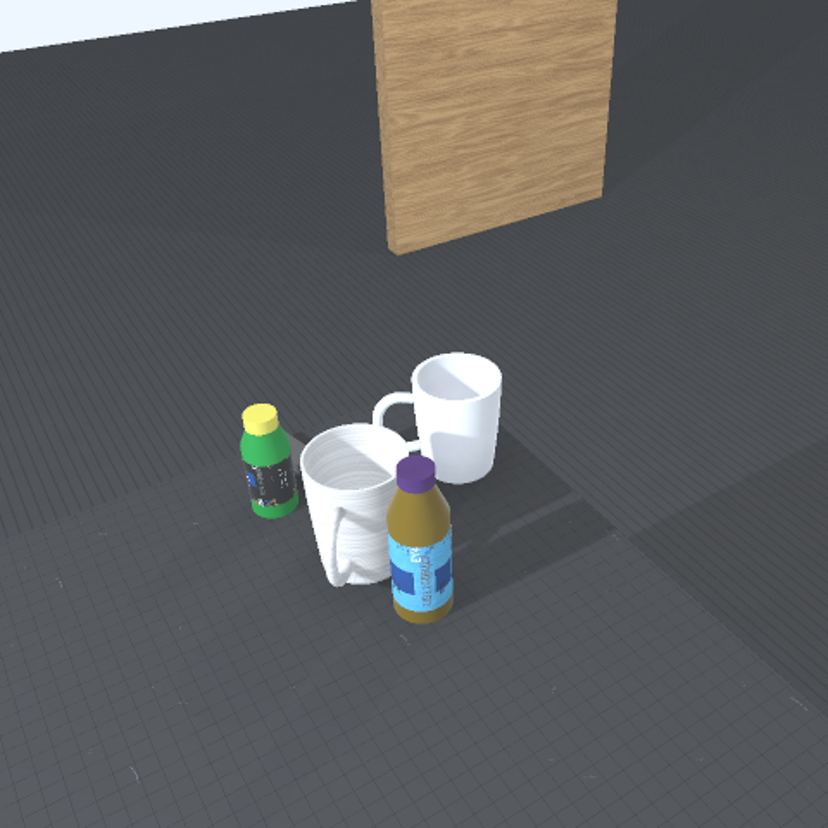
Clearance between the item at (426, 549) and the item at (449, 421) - 12.1 centimeters
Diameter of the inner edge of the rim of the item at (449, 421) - 7.5 centimeters
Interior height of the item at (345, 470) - 10.7 centimeters
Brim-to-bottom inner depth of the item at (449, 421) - 9.6 centimeters
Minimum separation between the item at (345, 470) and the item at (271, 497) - 4.8 centimeters
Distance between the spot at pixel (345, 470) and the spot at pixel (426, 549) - 14.4 centimeters
